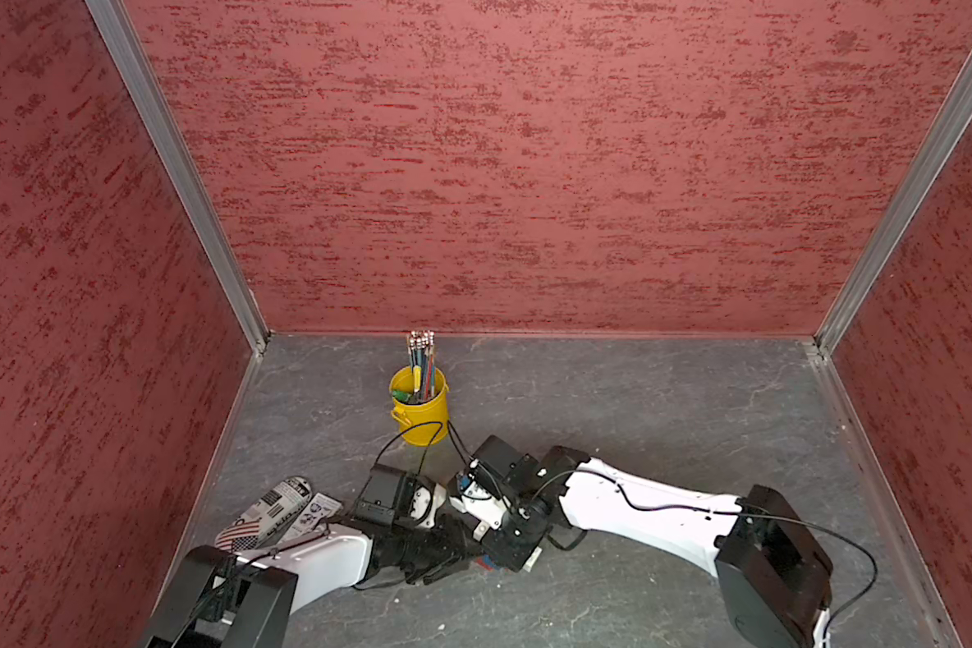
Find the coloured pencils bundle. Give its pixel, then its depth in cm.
(423, 356), 97.7 cm
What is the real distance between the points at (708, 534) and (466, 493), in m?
0.367
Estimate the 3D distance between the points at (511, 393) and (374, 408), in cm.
26.1
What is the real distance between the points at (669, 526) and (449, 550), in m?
0.359
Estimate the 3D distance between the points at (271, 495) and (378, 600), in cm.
25.2
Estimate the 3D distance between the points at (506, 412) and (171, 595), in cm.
70.5
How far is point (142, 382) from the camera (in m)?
0.890
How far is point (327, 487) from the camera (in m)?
1.008
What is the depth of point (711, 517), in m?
0.532
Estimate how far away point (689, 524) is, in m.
0.535
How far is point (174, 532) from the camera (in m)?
0.984
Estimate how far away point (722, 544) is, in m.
0.508
